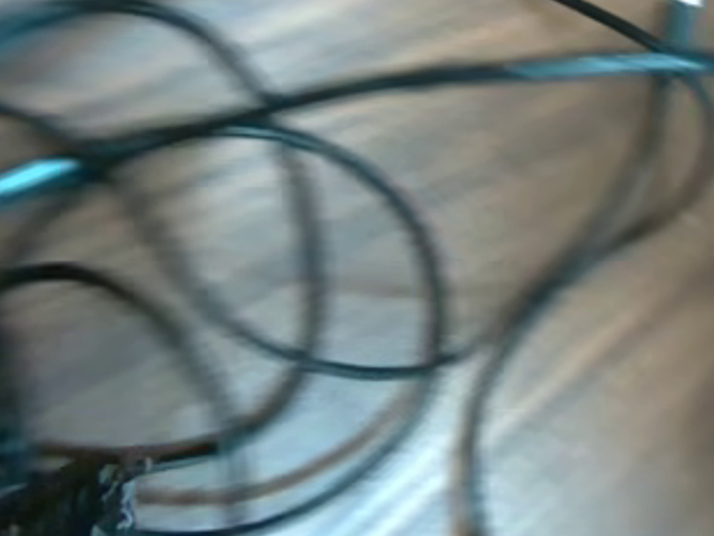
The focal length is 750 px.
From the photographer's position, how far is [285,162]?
0.251 metres

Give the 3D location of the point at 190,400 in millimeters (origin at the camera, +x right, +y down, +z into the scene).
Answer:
(-52, 43, 260)

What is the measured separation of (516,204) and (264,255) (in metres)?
0.093

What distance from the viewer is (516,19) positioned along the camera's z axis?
0.261 metres

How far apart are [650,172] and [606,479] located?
0.436ft

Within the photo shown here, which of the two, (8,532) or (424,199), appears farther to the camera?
(424,199)

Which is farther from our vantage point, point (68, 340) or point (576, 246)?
point (576, 246)

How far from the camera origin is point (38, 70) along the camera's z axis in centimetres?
22.9

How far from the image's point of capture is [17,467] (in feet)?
0.822

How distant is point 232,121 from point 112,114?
1.32 inches

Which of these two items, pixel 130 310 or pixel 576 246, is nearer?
pixel 130 310

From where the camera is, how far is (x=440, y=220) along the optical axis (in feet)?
0.883

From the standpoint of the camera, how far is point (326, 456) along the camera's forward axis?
27.6 cm

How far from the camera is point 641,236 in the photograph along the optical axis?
0.293 m

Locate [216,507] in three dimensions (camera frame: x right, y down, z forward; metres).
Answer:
(-0.045, 0.080, 0.270)

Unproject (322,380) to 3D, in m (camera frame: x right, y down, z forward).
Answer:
(-0.011, 0.039, 0.270)

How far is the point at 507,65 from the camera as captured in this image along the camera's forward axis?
26.4 centimetres

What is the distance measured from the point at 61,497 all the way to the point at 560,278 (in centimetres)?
22.8

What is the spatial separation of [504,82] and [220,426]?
153 mm

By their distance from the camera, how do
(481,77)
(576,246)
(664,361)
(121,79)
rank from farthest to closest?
(664,361)
(576,246)
(481,77)
(121,79)

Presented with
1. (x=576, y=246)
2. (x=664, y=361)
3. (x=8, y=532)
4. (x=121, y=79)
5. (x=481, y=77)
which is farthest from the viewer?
(x=664, y=361)

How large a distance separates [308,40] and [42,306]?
0.113 metres

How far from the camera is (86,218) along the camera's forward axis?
0.240 m
